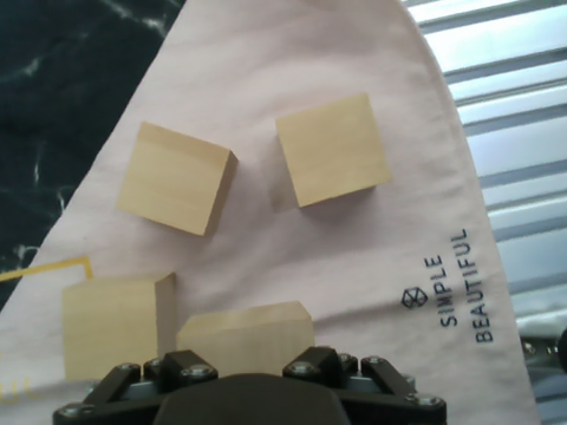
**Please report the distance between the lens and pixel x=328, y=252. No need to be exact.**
390 millimeters

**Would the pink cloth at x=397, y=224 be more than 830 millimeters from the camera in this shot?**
No

